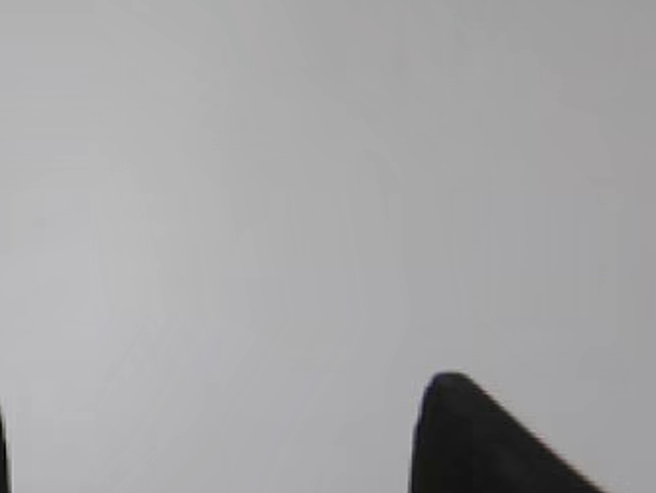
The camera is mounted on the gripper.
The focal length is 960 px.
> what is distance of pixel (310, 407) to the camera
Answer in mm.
About 336 mm.
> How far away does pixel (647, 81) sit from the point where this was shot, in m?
About 0.412 m.
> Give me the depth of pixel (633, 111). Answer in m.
About 0.405 m.
